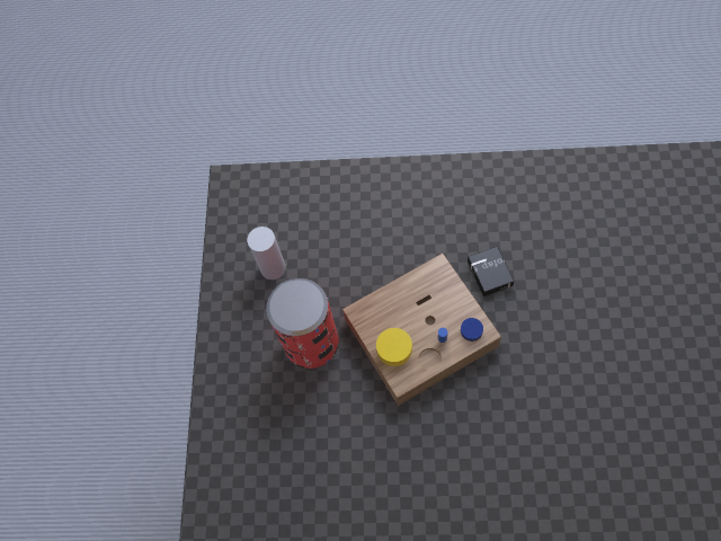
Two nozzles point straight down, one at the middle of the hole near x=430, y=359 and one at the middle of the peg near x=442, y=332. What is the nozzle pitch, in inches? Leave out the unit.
1
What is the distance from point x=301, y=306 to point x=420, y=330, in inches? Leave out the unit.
6
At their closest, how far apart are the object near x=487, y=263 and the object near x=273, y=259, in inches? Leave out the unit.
9
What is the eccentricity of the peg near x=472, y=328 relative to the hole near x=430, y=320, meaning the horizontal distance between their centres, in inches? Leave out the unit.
2
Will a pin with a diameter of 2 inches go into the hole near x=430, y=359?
no
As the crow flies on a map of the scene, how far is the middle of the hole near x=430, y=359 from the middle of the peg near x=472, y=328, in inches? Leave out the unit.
2
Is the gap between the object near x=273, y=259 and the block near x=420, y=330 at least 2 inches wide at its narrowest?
yes
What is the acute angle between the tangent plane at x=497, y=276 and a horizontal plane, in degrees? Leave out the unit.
0
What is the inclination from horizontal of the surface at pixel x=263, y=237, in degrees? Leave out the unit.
0
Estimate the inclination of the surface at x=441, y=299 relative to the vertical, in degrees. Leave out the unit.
90
